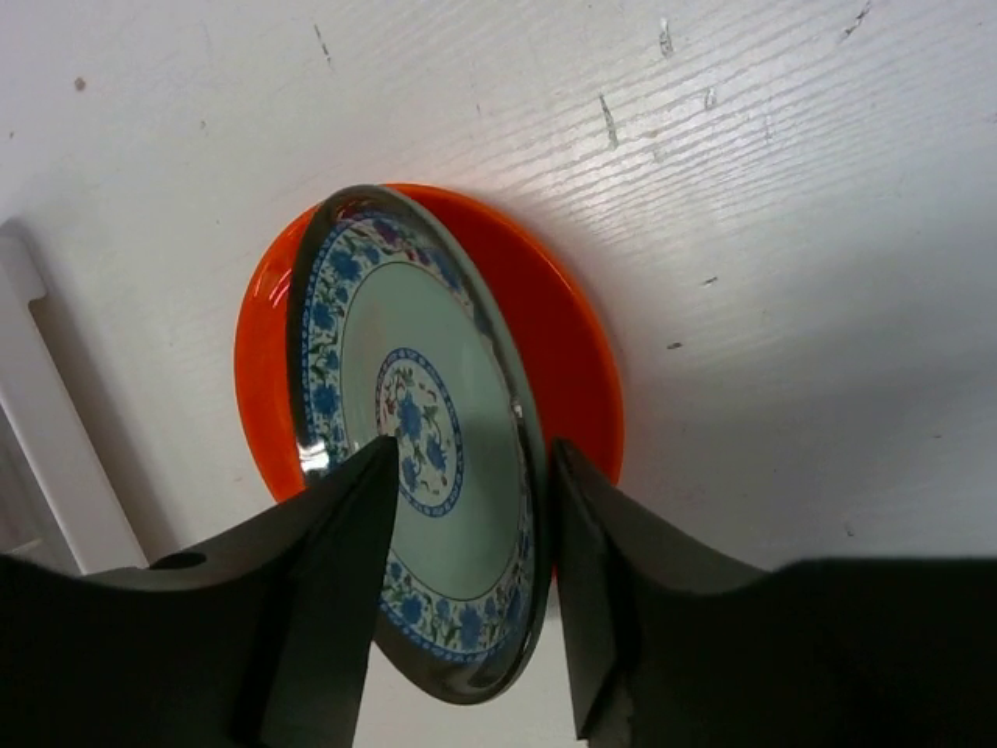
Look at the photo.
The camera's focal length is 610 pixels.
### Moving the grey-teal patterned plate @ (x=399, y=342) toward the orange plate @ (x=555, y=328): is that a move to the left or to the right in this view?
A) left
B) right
B

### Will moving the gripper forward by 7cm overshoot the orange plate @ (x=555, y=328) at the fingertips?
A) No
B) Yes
B

